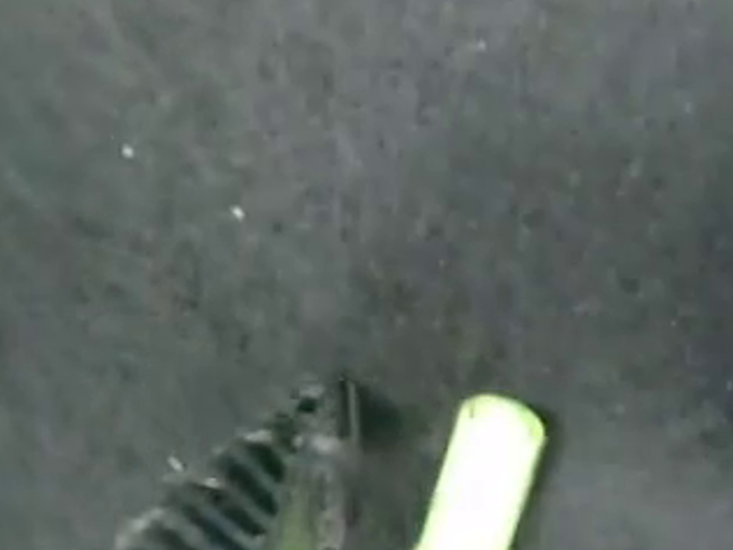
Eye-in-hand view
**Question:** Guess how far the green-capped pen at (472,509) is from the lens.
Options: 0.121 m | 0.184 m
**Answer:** 0.121 m

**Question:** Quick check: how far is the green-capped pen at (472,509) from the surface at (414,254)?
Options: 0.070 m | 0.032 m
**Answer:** 0.032 m

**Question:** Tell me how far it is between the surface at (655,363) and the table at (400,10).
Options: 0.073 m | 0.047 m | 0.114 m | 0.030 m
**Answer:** 0.047 m

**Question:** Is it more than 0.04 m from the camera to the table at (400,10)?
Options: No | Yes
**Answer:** Yes

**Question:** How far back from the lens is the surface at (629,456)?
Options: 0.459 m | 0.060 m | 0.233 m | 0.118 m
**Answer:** 0.118 m

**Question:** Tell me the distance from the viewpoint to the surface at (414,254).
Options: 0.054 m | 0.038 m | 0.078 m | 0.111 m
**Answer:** 0.111 m

